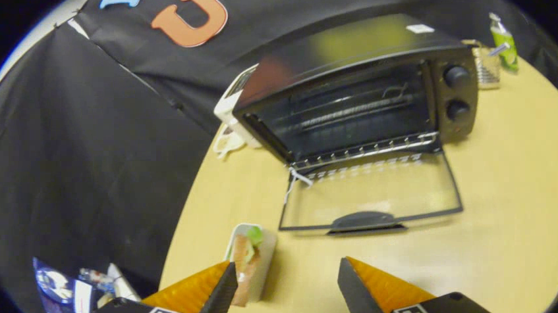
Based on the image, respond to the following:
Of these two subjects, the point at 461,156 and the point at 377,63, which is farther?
the point at 461,156

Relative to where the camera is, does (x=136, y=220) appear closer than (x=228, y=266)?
No

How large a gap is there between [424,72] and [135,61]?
1.03 metres

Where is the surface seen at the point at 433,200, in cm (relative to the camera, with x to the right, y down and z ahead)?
(20.4, 6.1, 22.0)

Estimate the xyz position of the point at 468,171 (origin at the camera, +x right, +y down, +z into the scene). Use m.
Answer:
(0.268, 0.013, 0.210)

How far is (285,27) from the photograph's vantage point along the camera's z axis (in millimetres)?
581

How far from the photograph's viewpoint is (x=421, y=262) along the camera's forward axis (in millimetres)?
180

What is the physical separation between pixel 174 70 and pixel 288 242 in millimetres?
855

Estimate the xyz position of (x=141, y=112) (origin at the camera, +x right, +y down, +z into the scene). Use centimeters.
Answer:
(-65.2, -26.5, 83.3)

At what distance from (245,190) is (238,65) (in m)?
0.56

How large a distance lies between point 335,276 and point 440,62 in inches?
13.19

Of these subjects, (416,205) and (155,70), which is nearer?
(416,205)

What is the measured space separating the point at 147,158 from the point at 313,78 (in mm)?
938

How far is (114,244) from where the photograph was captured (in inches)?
28.60

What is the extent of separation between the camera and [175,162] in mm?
971

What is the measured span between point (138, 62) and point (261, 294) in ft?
3.46

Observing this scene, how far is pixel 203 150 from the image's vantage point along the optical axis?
106.0cm

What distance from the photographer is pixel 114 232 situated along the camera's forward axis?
742 millimetres

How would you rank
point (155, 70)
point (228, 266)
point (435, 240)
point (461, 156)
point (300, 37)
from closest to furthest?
point (228, 266), point (435, 240), point (461, 156), point (300, 37), point (155, 70)

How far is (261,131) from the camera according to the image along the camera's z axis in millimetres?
317

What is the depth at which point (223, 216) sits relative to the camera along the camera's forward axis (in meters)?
0.43

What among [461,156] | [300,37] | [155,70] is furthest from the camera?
[155,70]

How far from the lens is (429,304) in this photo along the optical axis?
0.05m
